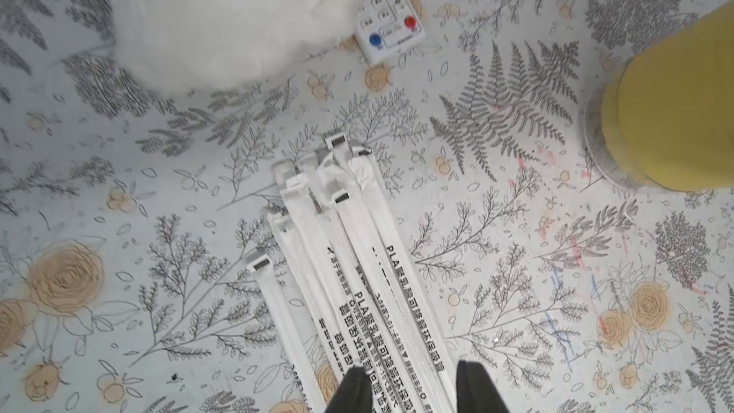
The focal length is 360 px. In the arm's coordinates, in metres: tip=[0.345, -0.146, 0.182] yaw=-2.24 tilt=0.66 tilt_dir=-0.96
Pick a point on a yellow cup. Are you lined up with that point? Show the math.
Yellow cup: at (714, 101)
Where the gripper would land if lowered vertically: (361, 291)
Offset right in the image ≈ 0.180 m
Offset up in the image ≈ 0.101 m
Image right, in the arm's axes = (cos(yaw), sin(yaw)) = (cos(-2.24), sin(-2.24)) = (-0.620, -0.784)
Image up, in the arm's axes = (-sin(yaw), cos(yaw)) = (0.784, -0.620)
Move = offset right × image right + offset up × image up = 0.180 × (-0.620, -0.784) + 0.101 × (0.784, -0.620) = (-0.032, -0.204) m
Target = tip + move = (0.345, -0.146) + (-0.032, -0.204) = (0.313, -0.350) m
Length of the move = √((-0.032)² + (-0.204)²) = 0.206 m
Lined up (within 0.02 m)? 0.206 ≥ 0.02, so no
